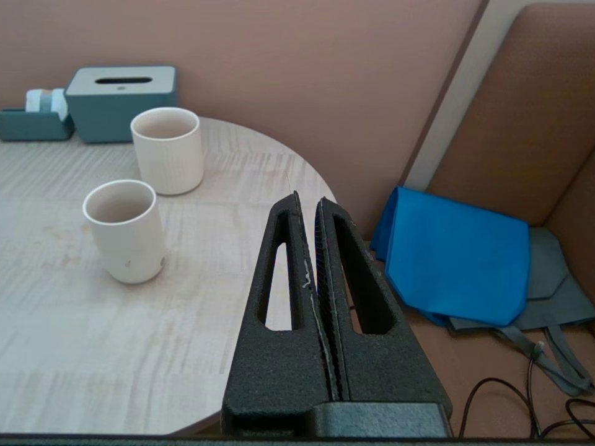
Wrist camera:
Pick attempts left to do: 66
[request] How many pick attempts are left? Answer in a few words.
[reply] 66 pick attempts
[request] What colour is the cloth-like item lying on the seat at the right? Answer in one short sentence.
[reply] It is bright blue.
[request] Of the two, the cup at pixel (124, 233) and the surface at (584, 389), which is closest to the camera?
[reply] The cup at pixel (124, 233)
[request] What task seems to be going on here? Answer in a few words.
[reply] Possibly picking up or moving cups
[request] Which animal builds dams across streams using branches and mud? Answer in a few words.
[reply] The beaver
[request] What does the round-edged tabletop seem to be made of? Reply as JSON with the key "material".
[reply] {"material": "wood or wood-look laminate"}
